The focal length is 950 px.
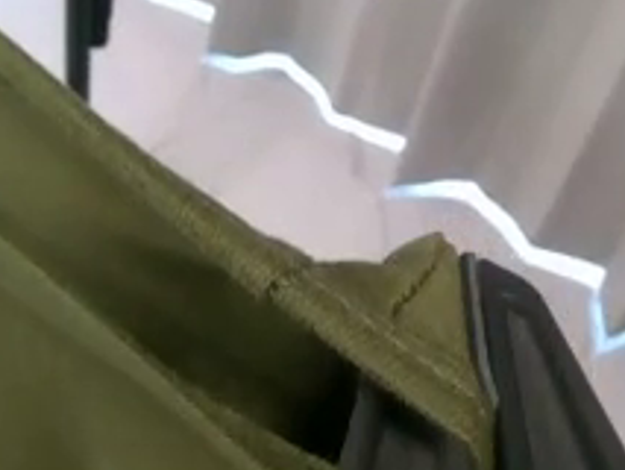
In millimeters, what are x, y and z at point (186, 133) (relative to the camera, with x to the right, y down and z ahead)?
(-204, -162, 1592)

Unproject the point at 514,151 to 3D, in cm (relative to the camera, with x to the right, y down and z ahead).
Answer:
(32.3, -13.2, 151.5)

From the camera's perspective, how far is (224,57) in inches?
68.30

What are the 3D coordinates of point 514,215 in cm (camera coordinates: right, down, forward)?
(33.5, -3.0, 156.9)

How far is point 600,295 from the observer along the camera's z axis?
4.984 feet

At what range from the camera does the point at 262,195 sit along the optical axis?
1.530m

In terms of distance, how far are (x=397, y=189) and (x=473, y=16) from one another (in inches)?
12.99

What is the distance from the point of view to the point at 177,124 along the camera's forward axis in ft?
5.255

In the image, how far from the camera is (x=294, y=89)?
1.725m

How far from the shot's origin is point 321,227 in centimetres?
151.0

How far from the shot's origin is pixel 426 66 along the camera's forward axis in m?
1.527

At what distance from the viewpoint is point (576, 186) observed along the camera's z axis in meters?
1.455

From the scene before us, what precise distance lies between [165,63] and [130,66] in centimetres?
6.4

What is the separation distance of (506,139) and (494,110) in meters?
0.053

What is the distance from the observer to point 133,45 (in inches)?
67.09
